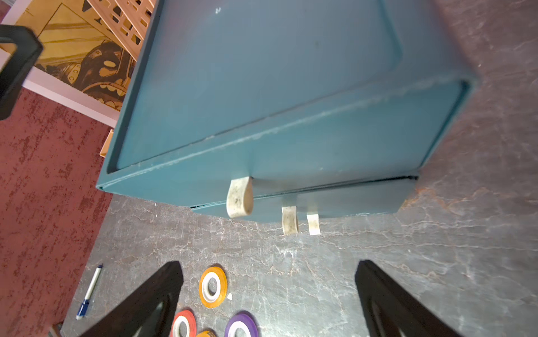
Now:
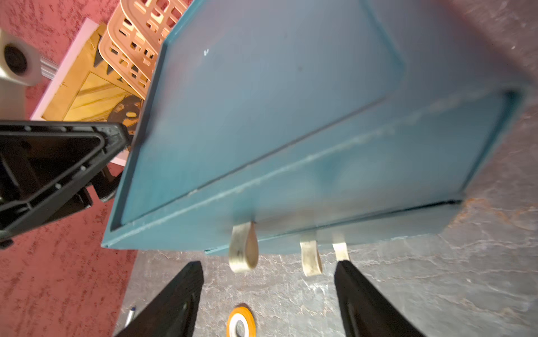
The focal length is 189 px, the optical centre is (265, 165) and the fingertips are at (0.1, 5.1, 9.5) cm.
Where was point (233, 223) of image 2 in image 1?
[233, 176]
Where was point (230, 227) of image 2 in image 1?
[228, 180]
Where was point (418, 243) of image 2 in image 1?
[376, 220]
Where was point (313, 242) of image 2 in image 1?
[293, 207]
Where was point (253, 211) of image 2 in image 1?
[252, 167]
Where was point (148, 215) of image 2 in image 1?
[156, 158]
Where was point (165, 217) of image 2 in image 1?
[178, 159]
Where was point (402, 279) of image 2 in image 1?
[359, 248]
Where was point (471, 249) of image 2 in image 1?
[415, 227]
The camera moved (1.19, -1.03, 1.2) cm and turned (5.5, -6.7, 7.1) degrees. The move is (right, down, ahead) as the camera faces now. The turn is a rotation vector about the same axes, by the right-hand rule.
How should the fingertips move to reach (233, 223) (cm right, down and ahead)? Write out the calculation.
Match in image 1: (233, 176)
Lens distortion: small, but non-square pixels can throw off triangulation
Estimated depth ≈ 9.4 cm
Right of the camera ≈ -1.6 cm
Down from the camera ≈ 2.7 cm
Offset = (right, down, depth) − fingertips = (-1.6, 2.7, 9.4) − (0.1, 5.1, 9.5) = (-1.7, -2.4, -0.1) cm
Would the fingertips close on that exact spot? no
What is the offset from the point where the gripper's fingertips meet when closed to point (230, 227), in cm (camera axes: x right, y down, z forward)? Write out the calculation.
Match in image 1: (228, 180)
Lens distortion: small, but non-square pixels can throw off triangulation
Estimated depth ≈ 10.0 cm
Right of the camera ≈ -1.9 cm
Down from the camera ≈ 3.1 cm
Offset = (right, down, depth) − fingertips = (-1.9, 3.1, 10.0) − (0.1, 5.1, 9.5) = (-2.0, -2.0, 0.5) cm
Would the fingertips close on that exact spot? maybe
